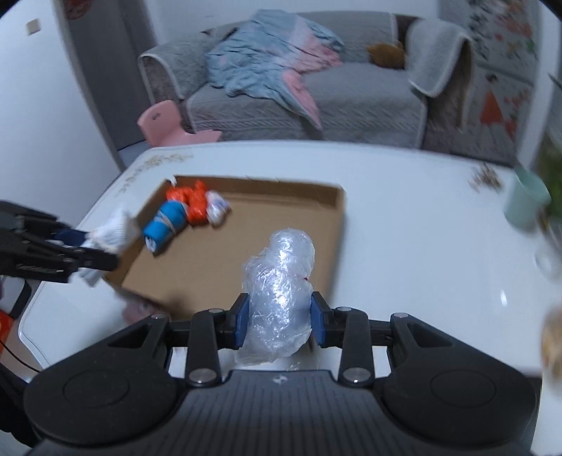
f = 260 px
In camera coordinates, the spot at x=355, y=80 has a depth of 103.1 cm.
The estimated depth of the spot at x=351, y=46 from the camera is 117.9 cm.
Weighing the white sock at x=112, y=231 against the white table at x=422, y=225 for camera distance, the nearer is the white sock.
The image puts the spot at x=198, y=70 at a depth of 123.7 cm.
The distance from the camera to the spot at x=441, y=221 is 35.3 cm.
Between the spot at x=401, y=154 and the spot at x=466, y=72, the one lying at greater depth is the spot at x=466, y=72.
